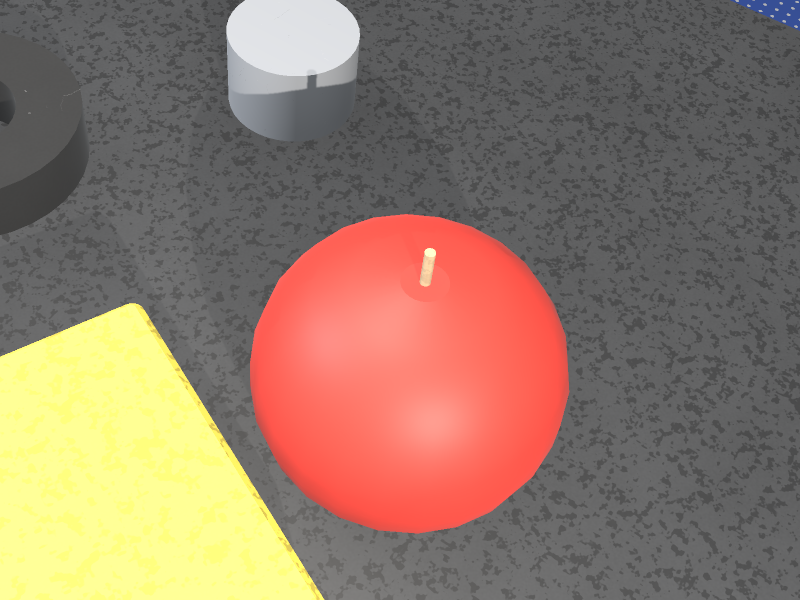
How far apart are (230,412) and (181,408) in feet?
0.12

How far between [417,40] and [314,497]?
20.0cm

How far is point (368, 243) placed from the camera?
26.8cm

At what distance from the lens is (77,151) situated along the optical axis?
13.93 inches

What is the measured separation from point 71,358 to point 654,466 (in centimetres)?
15.6

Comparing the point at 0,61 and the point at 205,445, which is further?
the point at 0,61

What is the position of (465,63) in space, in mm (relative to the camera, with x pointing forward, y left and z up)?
(411, -23, 83)

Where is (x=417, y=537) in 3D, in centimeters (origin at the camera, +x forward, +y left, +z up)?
(30.0, -0.4, -6.1)

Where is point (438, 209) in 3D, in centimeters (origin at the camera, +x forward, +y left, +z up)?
(36.8, -1.2, 2.8)

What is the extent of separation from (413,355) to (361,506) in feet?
0.13

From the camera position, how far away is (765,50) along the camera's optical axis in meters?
0.43

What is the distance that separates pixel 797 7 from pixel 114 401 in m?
1.69

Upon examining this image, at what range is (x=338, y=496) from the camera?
0.26 meters

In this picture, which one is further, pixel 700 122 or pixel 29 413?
pixel 700 122

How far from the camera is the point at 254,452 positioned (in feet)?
1.02

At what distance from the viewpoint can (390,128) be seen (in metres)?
0.39

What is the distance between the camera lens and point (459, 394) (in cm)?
25.1

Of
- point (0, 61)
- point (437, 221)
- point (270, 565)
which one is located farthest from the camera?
point (0, 61)

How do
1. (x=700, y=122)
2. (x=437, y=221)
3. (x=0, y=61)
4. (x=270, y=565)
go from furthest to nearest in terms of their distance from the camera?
1. (x=700, y=122)
2. (x=0, y=61)
3. (x=437, y=221)
4. (x=270, y=565)

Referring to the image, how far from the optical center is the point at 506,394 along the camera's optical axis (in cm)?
25.5

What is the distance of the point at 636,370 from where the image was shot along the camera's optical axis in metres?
0.34

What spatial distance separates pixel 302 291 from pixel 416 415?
40mm
